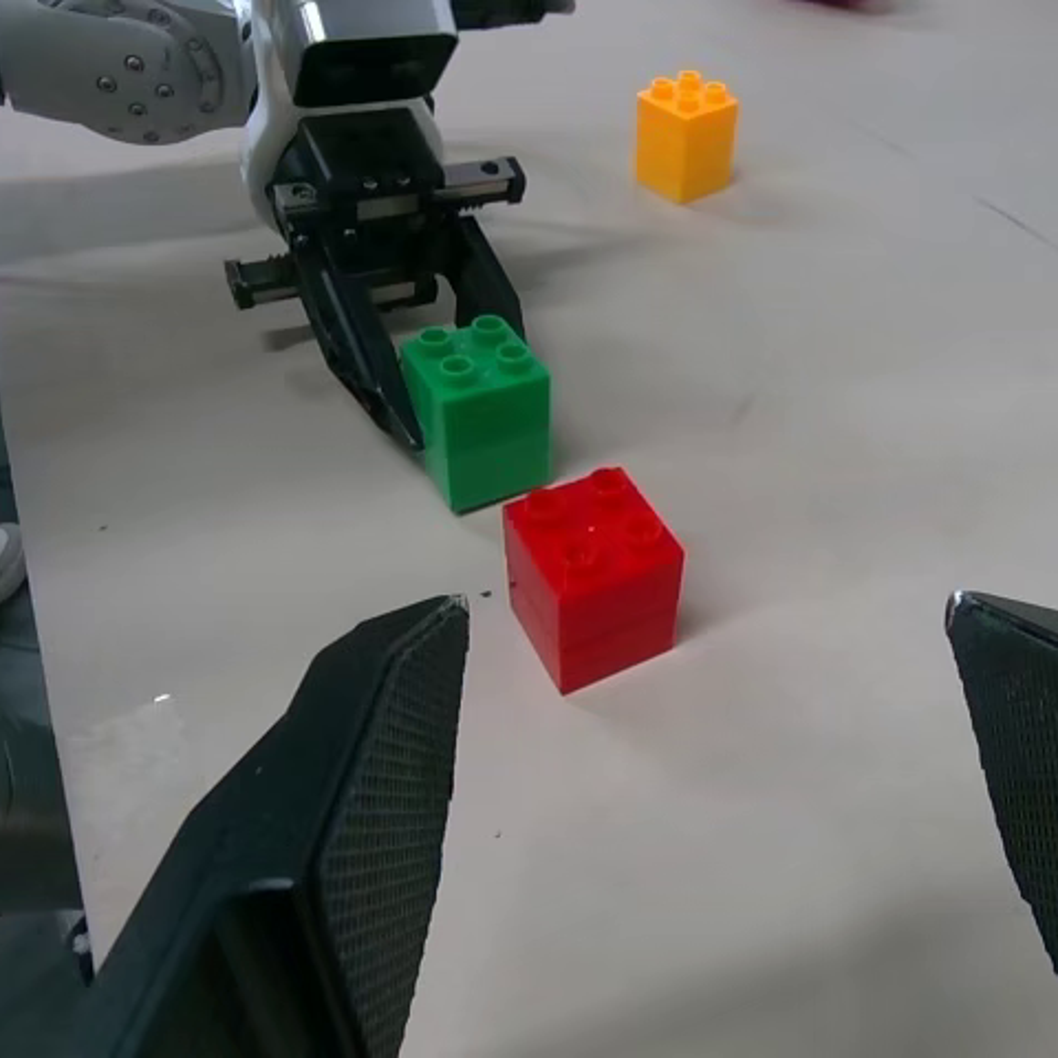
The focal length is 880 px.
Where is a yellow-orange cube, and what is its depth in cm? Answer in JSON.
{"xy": [688, 115], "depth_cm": 35.0}
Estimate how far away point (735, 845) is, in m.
0.185
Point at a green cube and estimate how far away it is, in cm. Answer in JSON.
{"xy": [477, 384], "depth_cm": 22.9}
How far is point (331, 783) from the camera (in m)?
0.064
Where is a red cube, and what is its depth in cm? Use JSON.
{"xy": [596, 560], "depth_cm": 18.7}
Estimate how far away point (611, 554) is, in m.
0.190
